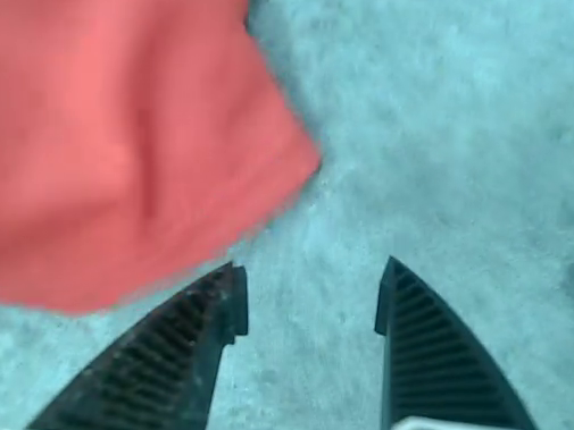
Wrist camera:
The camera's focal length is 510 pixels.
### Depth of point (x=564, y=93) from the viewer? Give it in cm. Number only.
15

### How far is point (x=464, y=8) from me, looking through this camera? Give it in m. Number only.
0.14

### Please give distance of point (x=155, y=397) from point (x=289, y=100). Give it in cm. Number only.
10

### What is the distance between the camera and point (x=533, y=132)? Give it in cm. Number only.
16

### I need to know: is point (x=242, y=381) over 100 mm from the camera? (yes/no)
Yes.

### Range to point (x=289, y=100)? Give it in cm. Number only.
16

